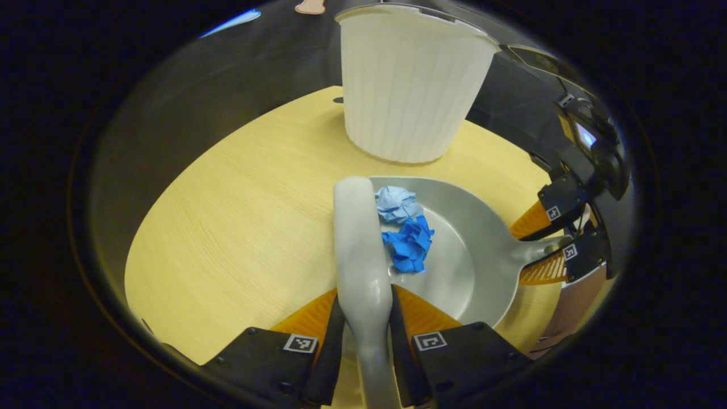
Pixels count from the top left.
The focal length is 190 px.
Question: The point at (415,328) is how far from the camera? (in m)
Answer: The depth is 0.075 meters.

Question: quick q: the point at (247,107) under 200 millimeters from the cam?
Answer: No

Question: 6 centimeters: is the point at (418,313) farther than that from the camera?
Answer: Yes

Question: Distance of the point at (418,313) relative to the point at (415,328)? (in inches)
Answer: That's roughly 0.7 inches.

